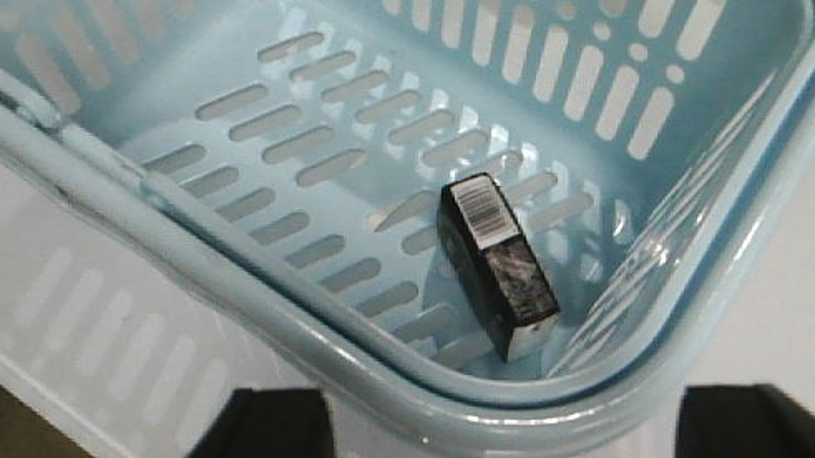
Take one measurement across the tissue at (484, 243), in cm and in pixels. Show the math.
Actual size ≈ 7.6 cm
Endpoints: (454, 183), (533, 342)
Apparent size = √((533 − 454)² + (342 − 183)²) = 178 px
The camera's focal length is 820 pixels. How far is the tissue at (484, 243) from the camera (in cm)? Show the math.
Distance = focal length × actual size ÷ apparent size = 820 × 7.6 ÷ 178 = 35.0 cm
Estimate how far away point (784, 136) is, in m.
0.23
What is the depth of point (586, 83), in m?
0.39
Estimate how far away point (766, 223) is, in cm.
21.9
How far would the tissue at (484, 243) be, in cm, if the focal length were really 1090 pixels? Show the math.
Distance = focal length × actual size ÷ apparent size = 1090 × 7.6 ÷ 178 = 46.5 cm
